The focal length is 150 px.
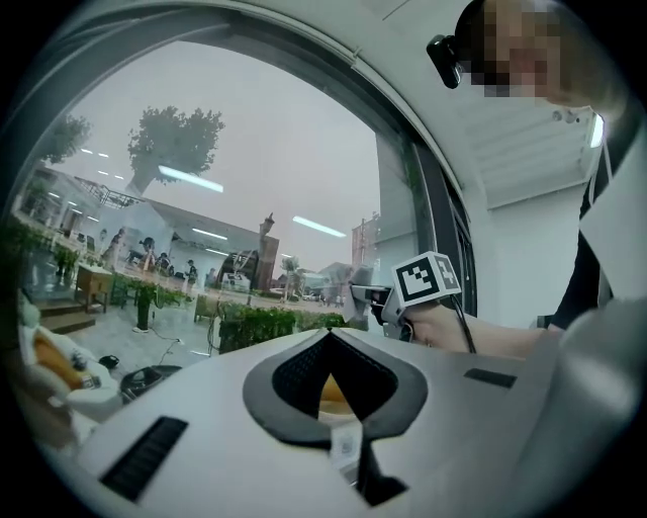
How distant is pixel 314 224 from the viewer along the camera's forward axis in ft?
1.996

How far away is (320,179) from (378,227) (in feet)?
1.270

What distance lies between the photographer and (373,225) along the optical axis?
0.772 metres

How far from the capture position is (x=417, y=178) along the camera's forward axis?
93.9cm

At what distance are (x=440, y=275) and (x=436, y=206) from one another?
0.890 m

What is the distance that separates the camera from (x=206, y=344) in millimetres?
369

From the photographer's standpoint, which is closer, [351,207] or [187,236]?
[187,236]

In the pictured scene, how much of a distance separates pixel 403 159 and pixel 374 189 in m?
0.580

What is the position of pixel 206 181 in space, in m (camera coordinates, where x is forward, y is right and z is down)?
(0.404, -0.394, -0.246)

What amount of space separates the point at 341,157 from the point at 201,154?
25.01 inches

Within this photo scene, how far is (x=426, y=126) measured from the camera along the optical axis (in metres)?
0.896

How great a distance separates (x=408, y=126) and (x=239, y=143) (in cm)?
128.0

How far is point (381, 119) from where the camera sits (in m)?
0.925

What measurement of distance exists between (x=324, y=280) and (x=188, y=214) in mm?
523

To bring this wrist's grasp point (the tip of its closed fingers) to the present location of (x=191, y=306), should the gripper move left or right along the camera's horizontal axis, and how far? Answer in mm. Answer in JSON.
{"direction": "left", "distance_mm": 415}

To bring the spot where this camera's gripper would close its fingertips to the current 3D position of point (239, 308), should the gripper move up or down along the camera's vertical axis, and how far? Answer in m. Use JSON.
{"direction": "down", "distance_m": 0.116}

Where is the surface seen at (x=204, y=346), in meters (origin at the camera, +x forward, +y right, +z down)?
(0.364, -0.380, 0.288)

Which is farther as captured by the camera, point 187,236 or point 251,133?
point 251,133

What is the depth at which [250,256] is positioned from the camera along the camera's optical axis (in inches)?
18.49

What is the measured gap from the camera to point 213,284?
40.7 cm

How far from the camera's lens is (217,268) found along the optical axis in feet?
1.367

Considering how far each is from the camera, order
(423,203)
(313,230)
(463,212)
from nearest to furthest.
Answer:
(313,230), (423,203), (463,212)

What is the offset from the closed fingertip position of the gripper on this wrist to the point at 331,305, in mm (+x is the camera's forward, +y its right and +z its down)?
(484, 16, 146)

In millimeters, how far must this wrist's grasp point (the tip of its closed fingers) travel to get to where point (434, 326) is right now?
173

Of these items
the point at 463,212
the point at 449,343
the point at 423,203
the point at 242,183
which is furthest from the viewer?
the point at 463,212

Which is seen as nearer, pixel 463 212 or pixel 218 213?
pixel 218 213

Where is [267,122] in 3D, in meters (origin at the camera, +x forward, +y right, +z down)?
(0.510, -0.248, -0.570)
